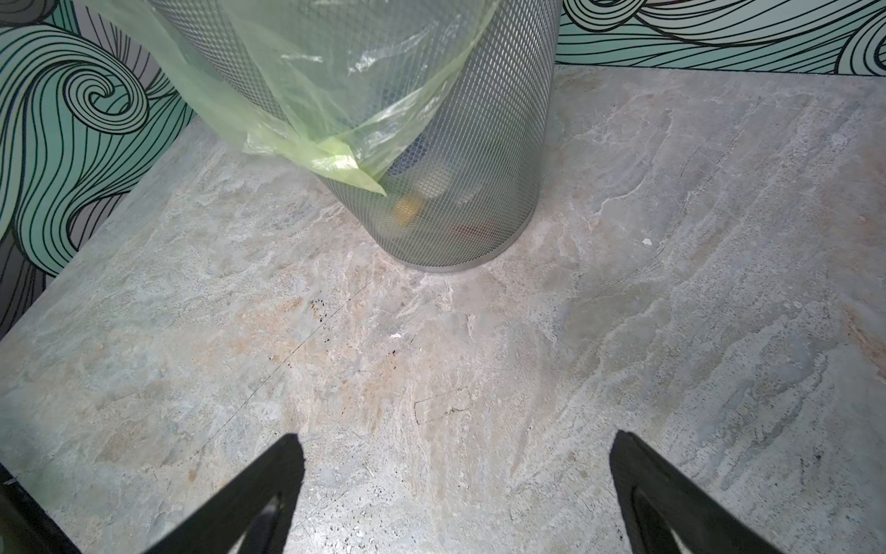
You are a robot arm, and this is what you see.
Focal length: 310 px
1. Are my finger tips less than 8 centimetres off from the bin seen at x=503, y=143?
no
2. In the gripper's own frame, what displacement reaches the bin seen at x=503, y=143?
right 3.7 centimetres, then up 6.4 centimetres, then forward 16.9 centimetres
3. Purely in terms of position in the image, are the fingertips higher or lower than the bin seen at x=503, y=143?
lower
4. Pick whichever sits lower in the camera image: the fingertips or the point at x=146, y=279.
the fingertips
